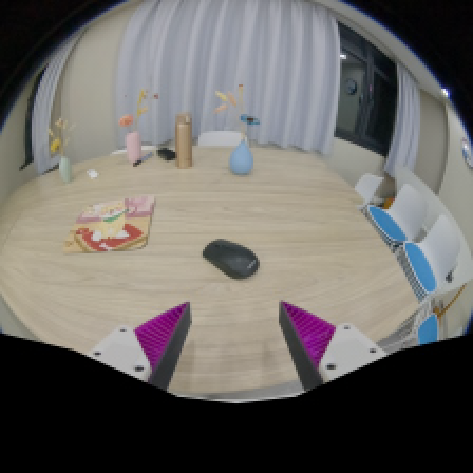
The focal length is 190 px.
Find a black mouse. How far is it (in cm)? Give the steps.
Position in the image: (237, 262)
Endpoints: (222, 269), (241, 246)
Apparent size = √((241 - 222)² + (269 - 246)²) = 30 px
True size ≈ 5.3 cm
Distance = focal length × true size / apparent size = 190 × 5.3 / 30 = 33.6 cm
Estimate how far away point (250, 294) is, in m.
0.305
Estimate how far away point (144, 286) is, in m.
0.289
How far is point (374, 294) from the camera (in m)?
0.314
